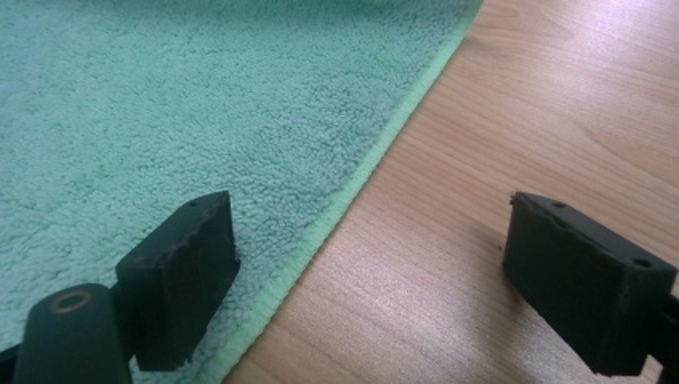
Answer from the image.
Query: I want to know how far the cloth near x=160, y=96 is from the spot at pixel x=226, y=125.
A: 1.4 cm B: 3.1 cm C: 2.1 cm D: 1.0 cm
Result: B
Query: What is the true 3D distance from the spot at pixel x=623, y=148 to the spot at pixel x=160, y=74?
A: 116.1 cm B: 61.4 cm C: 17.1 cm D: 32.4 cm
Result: C
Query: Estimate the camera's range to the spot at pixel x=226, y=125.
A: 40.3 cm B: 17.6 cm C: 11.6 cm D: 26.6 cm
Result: C
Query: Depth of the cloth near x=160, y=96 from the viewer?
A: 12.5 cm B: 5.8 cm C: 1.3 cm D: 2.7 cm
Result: A
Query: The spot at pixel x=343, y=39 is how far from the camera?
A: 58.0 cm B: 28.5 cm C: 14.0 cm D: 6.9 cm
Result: C
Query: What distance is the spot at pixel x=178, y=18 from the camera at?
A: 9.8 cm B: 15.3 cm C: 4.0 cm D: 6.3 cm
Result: B
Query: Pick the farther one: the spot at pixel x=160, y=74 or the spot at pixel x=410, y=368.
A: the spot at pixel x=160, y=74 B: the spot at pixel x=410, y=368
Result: A
